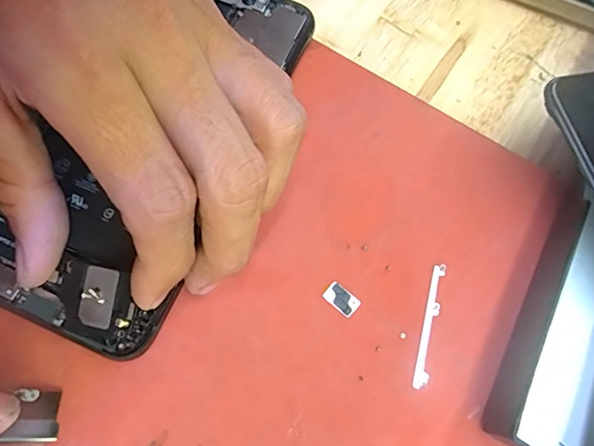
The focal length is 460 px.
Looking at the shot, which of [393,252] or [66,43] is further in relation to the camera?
[393,252]

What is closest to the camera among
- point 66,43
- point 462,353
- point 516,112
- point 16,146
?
point 66,43

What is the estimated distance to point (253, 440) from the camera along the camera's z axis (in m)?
0.144

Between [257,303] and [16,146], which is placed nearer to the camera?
[16,146]

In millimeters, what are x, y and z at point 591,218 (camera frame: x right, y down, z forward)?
(91, -1, 146)

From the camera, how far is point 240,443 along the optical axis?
14.4cm

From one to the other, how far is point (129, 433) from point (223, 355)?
1.46 inches

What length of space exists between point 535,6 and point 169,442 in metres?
0.235

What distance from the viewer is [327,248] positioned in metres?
0.167

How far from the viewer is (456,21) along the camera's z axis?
8.45 inches

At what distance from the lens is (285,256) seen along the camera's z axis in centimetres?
16.5

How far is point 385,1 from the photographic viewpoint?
8.49 inches

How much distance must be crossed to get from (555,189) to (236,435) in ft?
0.473

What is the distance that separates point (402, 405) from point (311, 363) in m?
0.032

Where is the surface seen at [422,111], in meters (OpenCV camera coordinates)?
(0.051, -0.045, 0.190)

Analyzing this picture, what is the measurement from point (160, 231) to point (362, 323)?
78 mm

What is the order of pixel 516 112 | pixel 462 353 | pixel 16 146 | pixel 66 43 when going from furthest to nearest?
1. pixel 516 112
2. pixel 462 353
3. pixel 16 146
4. pixel 66 43

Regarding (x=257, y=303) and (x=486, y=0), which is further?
(x=486, y=0)

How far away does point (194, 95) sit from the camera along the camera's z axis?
0.113 meters

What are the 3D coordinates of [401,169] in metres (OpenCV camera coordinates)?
(0.040, -0.021, 0.180)

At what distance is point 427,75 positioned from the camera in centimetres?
20.4

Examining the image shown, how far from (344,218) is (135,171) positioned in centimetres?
8.5

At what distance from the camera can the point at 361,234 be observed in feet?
0.556
